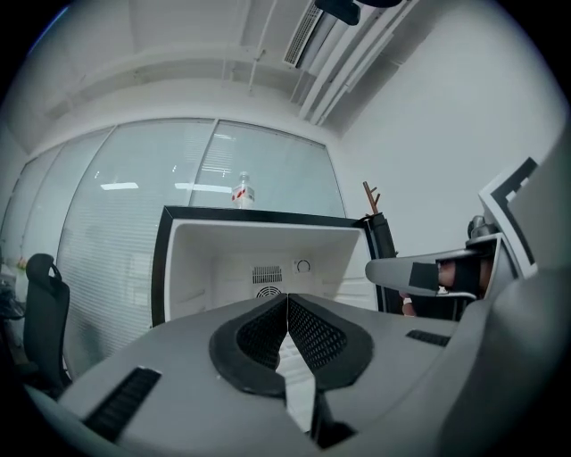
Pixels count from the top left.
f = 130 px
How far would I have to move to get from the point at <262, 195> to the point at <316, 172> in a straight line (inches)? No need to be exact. 21 inches
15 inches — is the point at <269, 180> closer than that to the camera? No
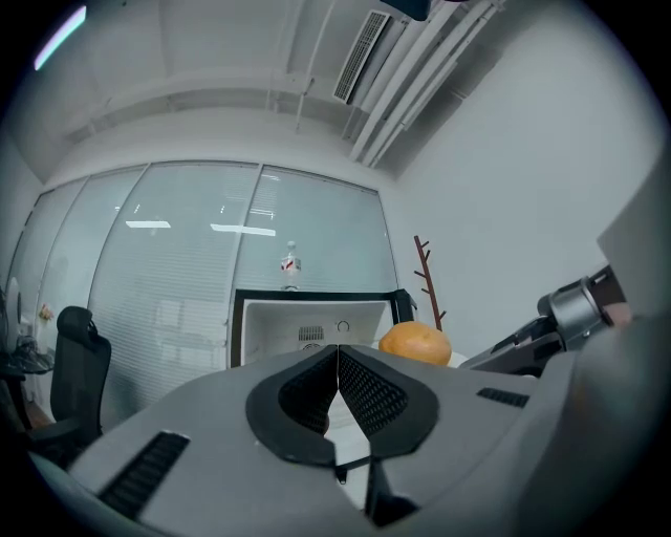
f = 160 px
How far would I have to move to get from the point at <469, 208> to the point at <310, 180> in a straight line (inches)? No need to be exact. 47 inches
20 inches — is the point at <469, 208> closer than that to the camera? No
